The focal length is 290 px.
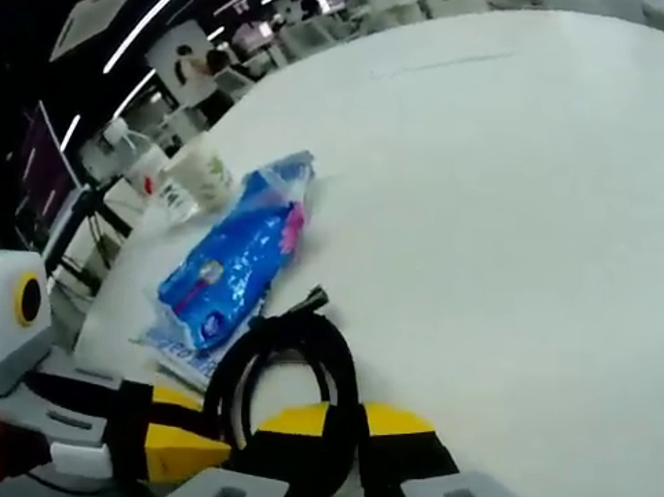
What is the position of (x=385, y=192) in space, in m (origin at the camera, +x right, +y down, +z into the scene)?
(0.041, -0.044, 0.221)

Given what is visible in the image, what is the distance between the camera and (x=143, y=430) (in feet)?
0.322

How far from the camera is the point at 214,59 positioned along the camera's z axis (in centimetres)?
217.8

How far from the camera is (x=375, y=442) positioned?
0.070 meters

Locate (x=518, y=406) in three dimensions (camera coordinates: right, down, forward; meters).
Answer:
(0.081, 0.067, 0.093)

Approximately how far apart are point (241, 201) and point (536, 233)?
0.215 m

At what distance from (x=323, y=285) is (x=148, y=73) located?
4.939m

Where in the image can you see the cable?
(284, 362)

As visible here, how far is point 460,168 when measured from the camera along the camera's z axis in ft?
0.662

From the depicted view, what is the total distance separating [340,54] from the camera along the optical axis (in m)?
0.717

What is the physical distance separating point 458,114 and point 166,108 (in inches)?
186.33

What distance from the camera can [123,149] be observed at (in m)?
0.293

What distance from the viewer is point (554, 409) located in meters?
0.083

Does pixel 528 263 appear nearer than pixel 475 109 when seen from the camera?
Yes

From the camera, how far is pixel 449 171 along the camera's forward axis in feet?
0.671

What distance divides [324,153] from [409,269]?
7.52 inches

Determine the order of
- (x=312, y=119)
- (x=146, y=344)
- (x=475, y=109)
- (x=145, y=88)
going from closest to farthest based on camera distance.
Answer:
1. (x=146, y=344)
2. (x=475, y=109)
3. (x=312, y=119)
4. (x=145, y=88)

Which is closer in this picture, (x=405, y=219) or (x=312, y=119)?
(x=405, y=219)
